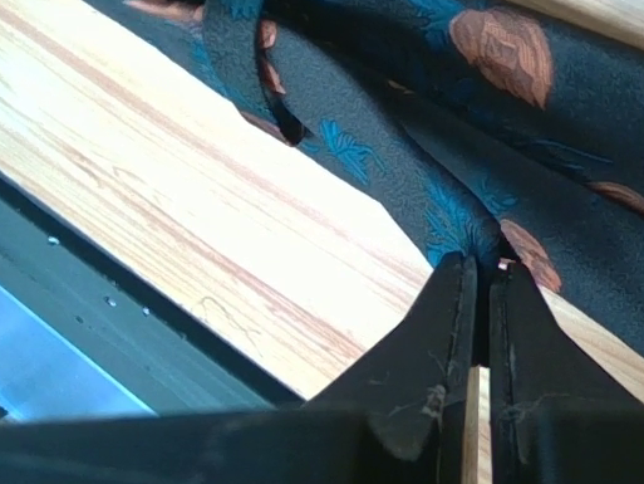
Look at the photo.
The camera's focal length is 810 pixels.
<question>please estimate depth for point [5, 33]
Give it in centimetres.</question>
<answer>about 33.0 centimetres</answer>
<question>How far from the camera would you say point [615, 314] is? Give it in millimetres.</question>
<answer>about 164 millimetres</answer>
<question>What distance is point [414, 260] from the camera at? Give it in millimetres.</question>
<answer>about 226 millimetres</answer>
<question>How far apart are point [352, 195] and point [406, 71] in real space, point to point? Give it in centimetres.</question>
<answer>about 6.2 centimetres</answer>
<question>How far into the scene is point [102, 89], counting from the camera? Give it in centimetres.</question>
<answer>about 30.2 centimetres</answer>
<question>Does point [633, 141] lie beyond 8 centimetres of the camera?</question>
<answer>yep</answer>
